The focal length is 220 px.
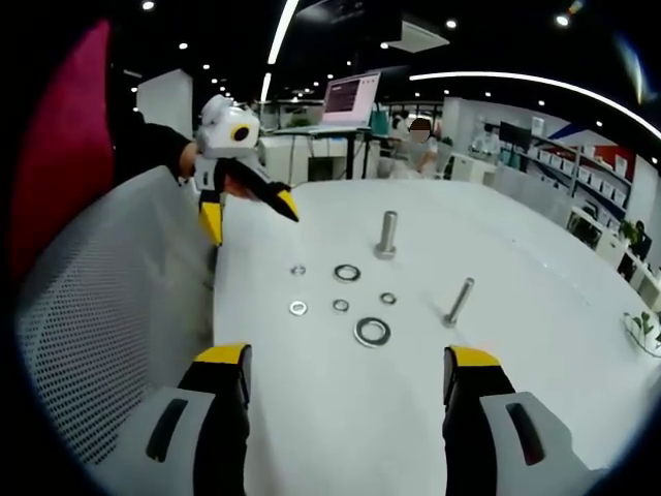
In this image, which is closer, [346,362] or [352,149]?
[346,362]

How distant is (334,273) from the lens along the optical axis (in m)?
0.274

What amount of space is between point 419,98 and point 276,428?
562.6 centimetres

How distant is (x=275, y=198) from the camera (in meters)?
0.286

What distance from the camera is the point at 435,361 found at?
6.66 inches

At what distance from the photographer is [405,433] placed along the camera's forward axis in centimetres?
11.5

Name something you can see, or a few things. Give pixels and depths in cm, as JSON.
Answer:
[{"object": "bolts", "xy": [387, 234], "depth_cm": 29.4}]

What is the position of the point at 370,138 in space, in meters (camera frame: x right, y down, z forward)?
(0.275, -0.987, 1.699)

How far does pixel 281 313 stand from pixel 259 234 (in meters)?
0.184

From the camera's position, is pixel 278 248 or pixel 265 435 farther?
pixel 278 248

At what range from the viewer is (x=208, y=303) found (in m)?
0.230

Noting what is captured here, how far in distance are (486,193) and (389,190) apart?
53.8 cm

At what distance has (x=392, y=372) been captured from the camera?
162 mm

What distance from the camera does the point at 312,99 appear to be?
12.964 feet

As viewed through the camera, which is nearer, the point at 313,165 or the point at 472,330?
the point at 472,330

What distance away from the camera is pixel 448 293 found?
24.8 centimetres

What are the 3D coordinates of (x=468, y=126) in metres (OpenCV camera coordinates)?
(2.728, -2.665, 3.446)

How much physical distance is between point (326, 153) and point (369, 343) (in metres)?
1.980
